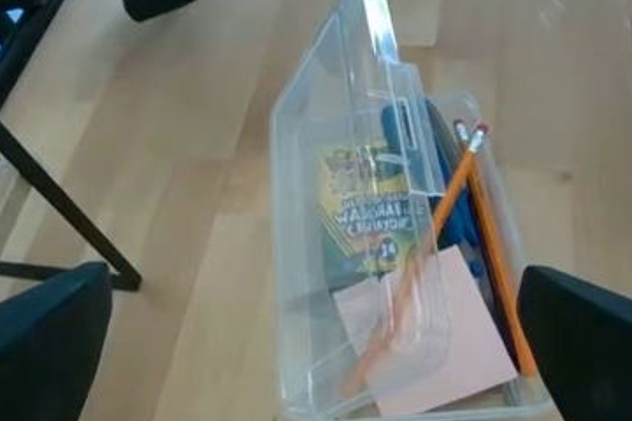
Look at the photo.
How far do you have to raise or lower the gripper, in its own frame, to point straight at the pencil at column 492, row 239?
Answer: For the arm to point straight at the pencil at column 492, row 239, its up/down shift in the gripper's own frame is 89 millimeters down.
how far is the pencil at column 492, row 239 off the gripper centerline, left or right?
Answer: 133 millimeters to the right to line up with the pencil at column 492, row 239.
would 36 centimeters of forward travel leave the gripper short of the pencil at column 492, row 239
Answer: no
